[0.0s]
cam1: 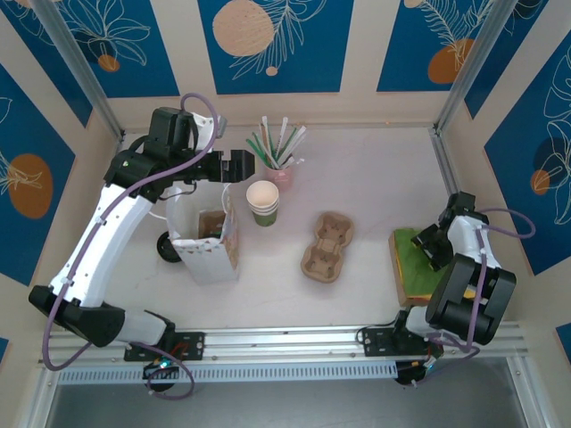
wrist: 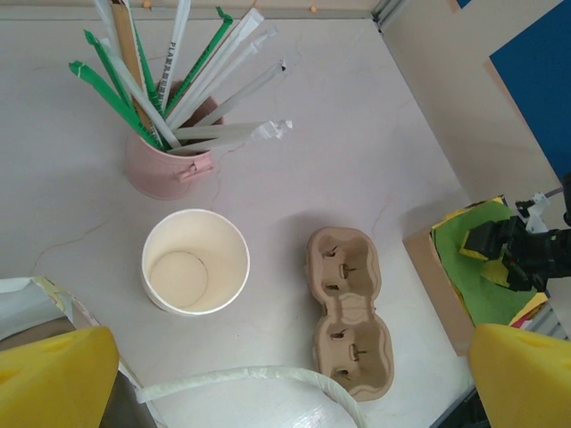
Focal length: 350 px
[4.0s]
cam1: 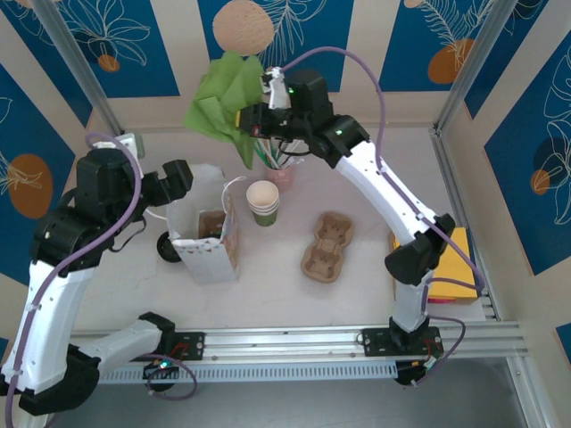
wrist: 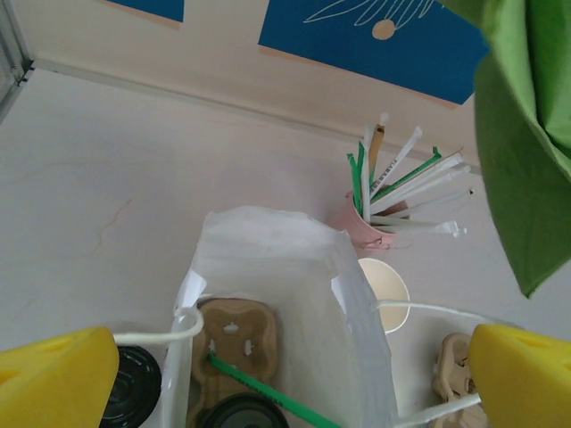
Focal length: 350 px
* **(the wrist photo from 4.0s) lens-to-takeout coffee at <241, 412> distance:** 315mm
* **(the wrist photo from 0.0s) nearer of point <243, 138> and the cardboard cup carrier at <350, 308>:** point <243, 138>
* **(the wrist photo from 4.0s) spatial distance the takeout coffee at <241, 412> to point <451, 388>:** 348mm
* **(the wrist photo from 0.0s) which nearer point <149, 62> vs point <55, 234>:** point <55, 234>
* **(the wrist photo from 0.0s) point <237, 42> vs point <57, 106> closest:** point <237, 42>
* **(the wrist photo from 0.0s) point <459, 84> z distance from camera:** 729mm
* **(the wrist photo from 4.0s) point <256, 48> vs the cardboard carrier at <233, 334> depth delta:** 132mm
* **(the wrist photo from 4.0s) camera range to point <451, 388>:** 506mm
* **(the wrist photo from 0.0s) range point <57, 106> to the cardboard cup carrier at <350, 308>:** 433mm
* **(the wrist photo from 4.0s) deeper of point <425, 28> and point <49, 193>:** point <425, 28>
